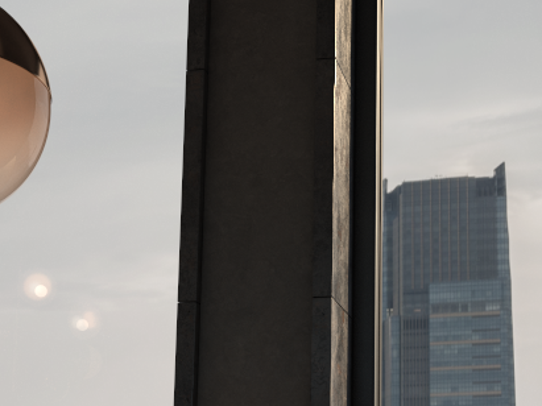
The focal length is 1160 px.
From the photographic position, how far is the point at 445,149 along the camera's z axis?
3.07 metres

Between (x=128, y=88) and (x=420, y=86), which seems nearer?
(x=420, y=86)

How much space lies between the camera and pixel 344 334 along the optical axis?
9.35 ft

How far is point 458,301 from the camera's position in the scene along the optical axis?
9.65ft

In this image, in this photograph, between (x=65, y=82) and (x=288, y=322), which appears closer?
(x=288, y=322)

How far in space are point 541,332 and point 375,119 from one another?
710 mm

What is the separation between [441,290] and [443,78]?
0.57m

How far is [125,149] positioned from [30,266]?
0.42 m

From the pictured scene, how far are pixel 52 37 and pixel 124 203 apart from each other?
572mm

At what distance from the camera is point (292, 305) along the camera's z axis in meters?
2.77

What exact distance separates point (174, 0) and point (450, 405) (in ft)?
4.60

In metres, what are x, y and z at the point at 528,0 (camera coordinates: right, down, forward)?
(0.67, -0.52, 3.14)

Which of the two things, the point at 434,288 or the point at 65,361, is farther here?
the point at 65,361

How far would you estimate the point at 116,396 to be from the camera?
310cm

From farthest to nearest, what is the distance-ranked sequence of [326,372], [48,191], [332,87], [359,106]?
[48,191] > [359,106] > [332,87] > [326,372]

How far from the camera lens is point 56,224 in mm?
3297

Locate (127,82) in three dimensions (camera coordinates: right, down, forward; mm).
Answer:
(-406, -336, 3373)

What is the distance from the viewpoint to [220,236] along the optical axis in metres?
2.87

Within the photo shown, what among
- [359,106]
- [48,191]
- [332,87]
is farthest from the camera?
[48,191]

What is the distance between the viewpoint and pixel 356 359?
2921 millimetres

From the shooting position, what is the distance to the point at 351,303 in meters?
2.95

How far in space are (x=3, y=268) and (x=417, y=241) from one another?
117cm

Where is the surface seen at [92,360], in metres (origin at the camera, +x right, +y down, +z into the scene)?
(-0.48, 0.43, 3.15)
